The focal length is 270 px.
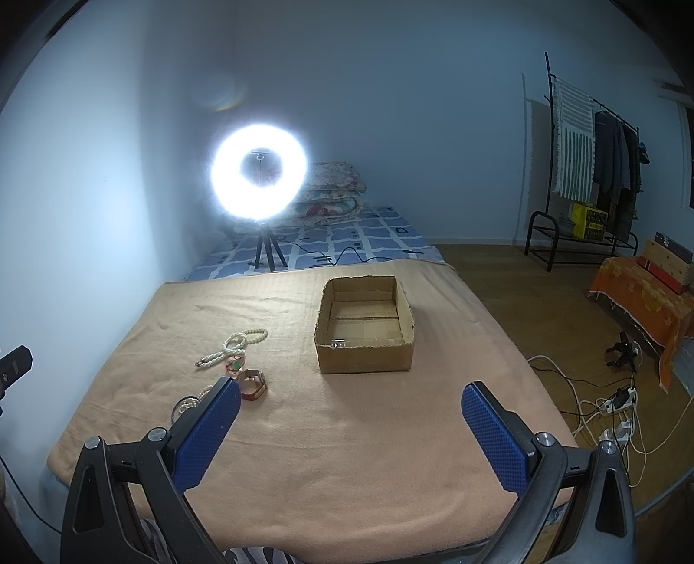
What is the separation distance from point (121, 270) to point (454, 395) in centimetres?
89.7

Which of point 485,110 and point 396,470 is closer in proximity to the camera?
point 396,470

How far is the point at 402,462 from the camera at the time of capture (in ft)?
1.016

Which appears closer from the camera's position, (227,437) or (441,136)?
(227,437)

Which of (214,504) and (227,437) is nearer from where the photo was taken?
(214,504)

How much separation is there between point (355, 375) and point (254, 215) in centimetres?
61.0

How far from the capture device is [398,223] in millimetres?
1393

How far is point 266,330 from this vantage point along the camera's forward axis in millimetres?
582

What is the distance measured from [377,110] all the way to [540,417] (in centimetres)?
187.7

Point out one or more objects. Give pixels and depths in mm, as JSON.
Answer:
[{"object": "cardboard box", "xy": [365, 358], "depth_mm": 434}]

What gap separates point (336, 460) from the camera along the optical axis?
12.59 inches

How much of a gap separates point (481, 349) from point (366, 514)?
38.3cm

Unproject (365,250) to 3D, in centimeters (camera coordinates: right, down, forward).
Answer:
(6.9, -19.7, 102.1)

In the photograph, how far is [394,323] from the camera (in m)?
0.576

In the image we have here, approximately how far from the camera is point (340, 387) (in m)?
0.434

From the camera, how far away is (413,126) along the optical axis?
5.032 feet

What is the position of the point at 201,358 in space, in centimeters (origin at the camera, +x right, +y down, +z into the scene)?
(-31.5, 12.2, 50.3)

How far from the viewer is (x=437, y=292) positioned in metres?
0.691
